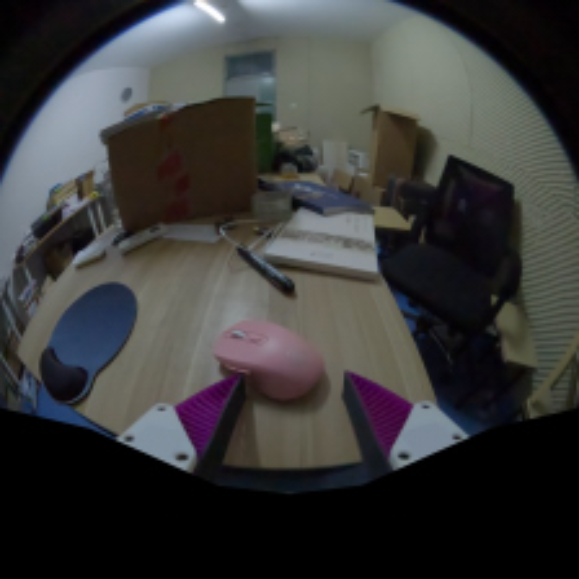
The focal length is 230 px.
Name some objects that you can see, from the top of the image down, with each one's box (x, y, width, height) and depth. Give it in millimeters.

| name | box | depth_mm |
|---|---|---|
| brown cardboard box | [109, 98, 147, 135] | 445 |
| brown cardboard box | [362, 106, 57, 83] | 1433 |
| green box | [256, 111, 18, 62] | 932 |
| black office chair | [383, 158, 139, 206] | 862 |
| brown cardboard box | [352, 176, 33, 31] | 2160 |
| dark blue book | [261, 181, 114, 36] | 539 |
| white book | [264, 207, 116, 72] | 377 |
| white power strip | [119, 222, 49, 31] | 462 |
| black pen | [235, 246, 60, 49] | 354 |
| pink computer mouse | [215, 321, 108, 80] | 181 |

